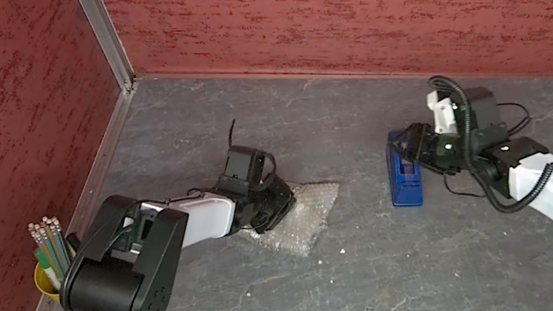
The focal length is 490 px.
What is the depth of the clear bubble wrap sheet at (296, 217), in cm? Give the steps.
True size ≈ 15.4 cm
Edge pixels: (281, 253), (310, 181)
Size in pixels = √((310 − 281)² + (253 − 181)²) = 78 px
Depth = focal length × true size / size in pixels = 490 × 15.4 / 78 = 96.7 cm
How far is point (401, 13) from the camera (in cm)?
111.0
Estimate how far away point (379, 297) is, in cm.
88.5
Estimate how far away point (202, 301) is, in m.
0.878
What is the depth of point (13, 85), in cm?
84.3
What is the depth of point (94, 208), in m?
1.014
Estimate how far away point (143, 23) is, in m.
1.148
